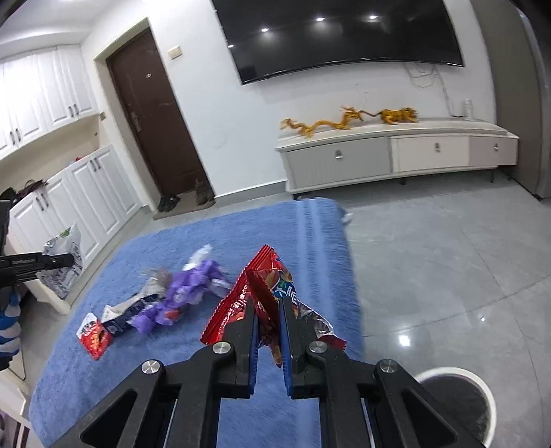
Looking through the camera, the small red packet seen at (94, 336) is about 28.2 centimeters away.
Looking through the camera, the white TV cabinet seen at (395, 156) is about 114.6 centimeters away.
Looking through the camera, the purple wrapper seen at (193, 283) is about 27.7 centimeters away.
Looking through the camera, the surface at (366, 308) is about 71.5 centimeters away.
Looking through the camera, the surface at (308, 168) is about 124.6 centimeters away.
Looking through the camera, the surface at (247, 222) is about 45.9 centimeters away.
